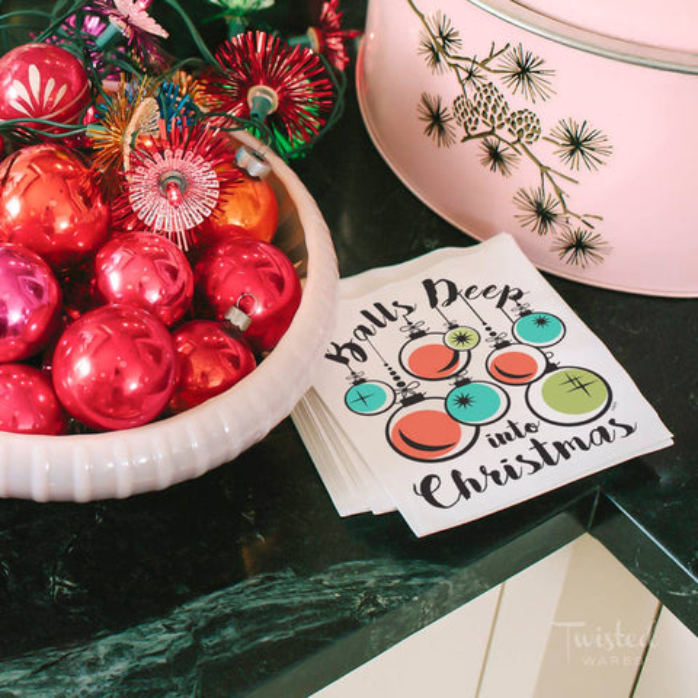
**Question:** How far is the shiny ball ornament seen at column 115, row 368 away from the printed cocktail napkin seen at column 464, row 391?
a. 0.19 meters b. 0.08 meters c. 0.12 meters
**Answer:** a

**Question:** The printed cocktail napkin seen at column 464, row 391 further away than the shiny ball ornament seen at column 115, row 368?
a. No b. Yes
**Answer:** b

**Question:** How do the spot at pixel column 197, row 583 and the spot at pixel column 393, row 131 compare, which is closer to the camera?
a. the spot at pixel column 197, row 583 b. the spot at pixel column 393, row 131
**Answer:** a

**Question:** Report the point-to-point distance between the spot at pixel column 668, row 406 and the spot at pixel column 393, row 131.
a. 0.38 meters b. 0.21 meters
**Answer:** b

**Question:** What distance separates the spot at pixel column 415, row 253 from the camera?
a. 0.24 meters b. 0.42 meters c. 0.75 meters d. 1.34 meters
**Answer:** c

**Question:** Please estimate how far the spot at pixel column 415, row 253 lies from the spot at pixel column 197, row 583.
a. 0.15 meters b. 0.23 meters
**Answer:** b

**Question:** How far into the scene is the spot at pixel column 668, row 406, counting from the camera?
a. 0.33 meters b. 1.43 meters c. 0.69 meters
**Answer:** c

